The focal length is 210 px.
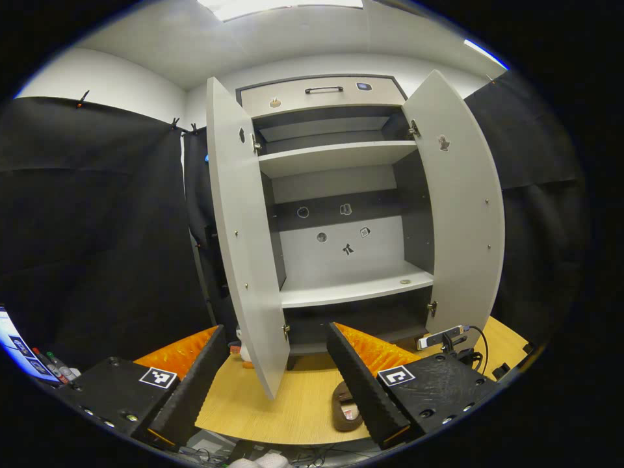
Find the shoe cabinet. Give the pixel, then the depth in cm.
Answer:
[342, 195], 79.8 cm

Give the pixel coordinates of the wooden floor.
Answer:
[283,409]

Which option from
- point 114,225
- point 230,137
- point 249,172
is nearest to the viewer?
point 230,137

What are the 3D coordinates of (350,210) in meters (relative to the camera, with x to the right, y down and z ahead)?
(0.154, -0.105, 0.805)

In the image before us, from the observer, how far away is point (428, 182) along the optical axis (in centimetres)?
51.3

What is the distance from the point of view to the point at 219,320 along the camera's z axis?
3.678ft

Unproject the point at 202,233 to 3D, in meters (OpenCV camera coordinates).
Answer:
(-0.607, -0.008, 1.042)

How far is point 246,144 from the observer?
1.374 feet

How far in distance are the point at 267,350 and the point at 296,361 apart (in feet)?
1.25

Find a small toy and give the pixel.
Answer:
[243,344]

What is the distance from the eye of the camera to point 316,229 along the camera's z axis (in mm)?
811

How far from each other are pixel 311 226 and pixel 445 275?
52.5cm

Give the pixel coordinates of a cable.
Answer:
[486,355]

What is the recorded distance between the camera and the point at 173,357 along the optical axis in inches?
2.98

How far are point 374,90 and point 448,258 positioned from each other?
611mm

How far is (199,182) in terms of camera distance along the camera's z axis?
1.02 meters

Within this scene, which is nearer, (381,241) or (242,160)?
(242,160)

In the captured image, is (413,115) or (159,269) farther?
(159,269)

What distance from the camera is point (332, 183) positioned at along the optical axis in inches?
31.22

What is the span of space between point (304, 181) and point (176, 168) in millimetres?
743

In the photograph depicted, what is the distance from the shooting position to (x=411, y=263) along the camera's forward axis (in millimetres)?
746
